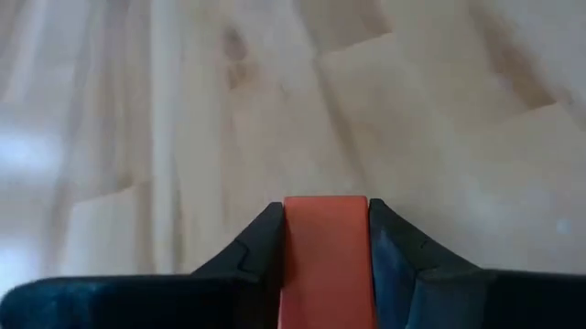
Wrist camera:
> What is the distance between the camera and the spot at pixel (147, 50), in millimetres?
161 mm.
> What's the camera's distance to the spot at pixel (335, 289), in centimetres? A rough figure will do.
8 cm.
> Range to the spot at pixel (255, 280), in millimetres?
61 mm.
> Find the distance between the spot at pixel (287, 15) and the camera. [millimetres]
151 mm.
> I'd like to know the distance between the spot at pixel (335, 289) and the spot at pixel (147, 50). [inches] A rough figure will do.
6 in.
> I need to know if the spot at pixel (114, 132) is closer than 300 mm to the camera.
Yes.
